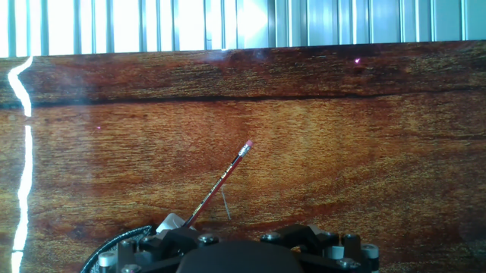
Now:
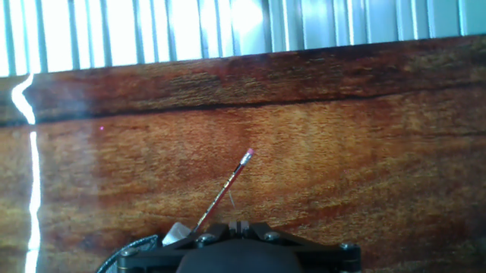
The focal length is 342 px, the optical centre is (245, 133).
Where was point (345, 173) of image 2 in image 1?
[342, 171]
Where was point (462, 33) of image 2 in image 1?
[463, 39]
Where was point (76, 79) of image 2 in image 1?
[76, 64]
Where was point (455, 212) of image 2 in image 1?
[450, 215]
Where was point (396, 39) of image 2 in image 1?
[398, 41]
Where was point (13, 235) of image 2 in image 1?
[2, 221]
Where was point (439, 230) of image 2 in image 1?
[434, 233]
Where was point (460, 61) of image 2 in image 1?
[459, 65]
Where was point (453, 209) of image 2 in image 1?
[448, 212]
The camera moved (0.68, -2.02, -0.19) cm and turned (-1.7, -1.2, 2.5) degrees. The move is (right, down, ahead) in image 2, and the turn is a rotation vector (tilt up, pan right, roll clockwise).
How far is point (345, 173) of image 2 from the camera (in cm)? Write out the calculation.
Same point in image 1: (342, 171)
Lens distortion: small
Without the rotation = (342, 171) rotated by (1.7, 1.2, -2.5) degrees = (351, 157)
Parallax in y = 157 − 173 = -16 px
Pixels from centre = 157 − 133 = 24 px
Depth = (focal length × move down − pixels from centre × move ahead) / parallax = (342 × (-2.02) − 24 × (-0.19)) / (-16) = (-690.84 − (-4.56)) / (-16) = -686.28 / (-16) = 42.9 cm
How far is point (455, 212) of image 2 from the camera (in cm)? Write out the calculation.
Same point in image 1: (450, 215)
Lens distortion: small
Without the rotation = (450, 215) rotated by (1.7, 1.2, -2.5) degrees = (462, 196)
Parallax in y = 196 − 212 = -16 px
Pixels from centre = 196 − 133 = 63 px
Depth = (focal length × move down − pixels from centre × move ahead) / parallax = (342 × (-2.02) − 63 × (-0.19)) / (-16) = (-690.84 − (-11.97)) / (-16) = -678.87 / (-16) = 42.4 cm
